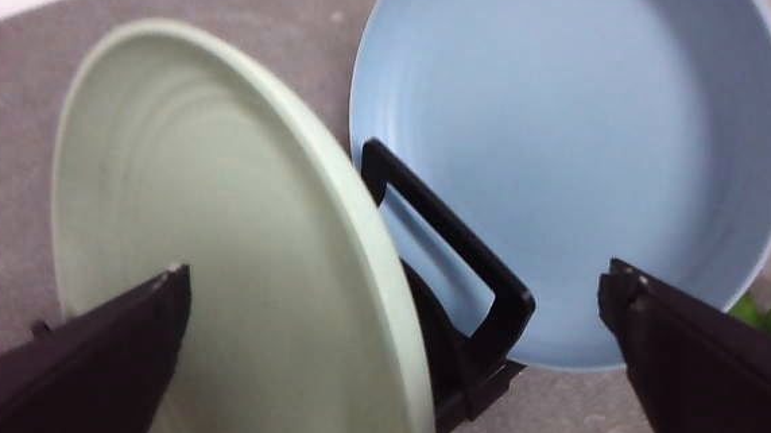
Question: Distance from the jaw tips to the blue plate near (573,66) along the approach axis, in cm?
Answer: 15.1

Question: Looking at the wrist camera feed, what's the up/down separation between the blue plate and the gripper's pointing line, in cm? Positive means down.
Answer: -1.5

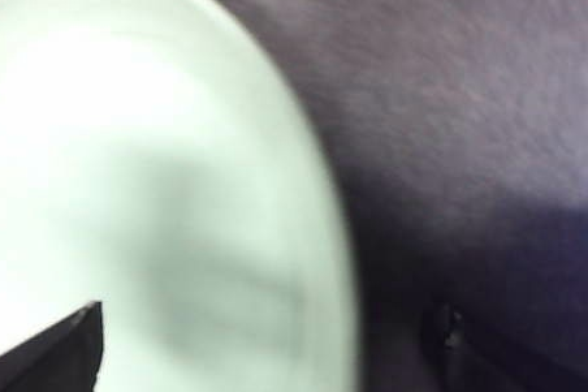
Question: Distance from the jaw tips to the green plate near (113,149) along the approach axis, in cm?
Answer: 6.9

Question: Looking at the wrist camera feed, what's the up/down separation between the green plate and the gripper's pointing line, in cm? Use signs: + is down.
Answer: -2.0

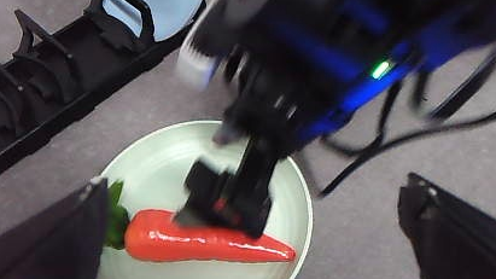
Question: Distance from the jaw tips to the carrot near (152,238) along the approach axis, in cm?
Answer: 25.9

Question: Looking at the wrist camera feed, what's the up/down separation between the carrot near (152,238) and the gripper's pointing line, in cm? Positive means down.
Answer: 20.3

